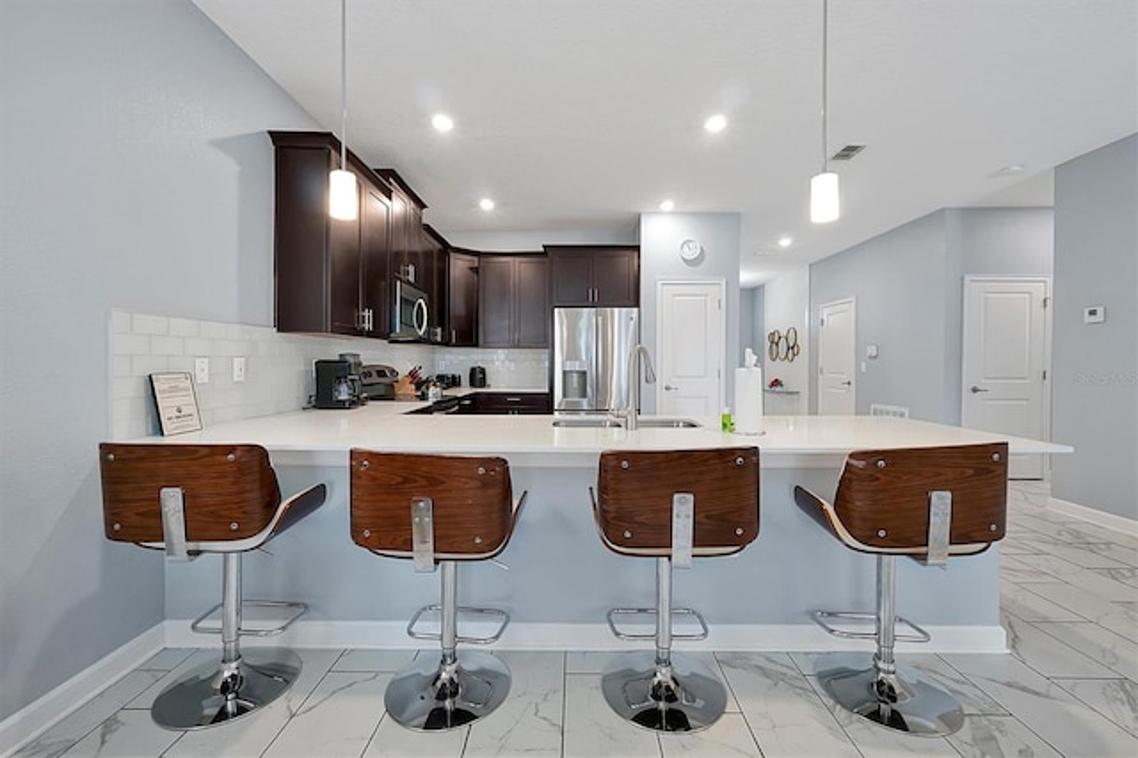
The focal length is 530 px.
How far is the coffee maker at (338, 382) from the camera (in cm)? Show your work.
Opposite edges: (340, 356), (339, 409)
Actual span ≈ 30.0 cm
Span in the image = √((340 - 339)² + (409 - 356)²) = 53 px
Distance = focal length · actual span / span in the image = 530 · 30.0 / 53 = 300.0 cm
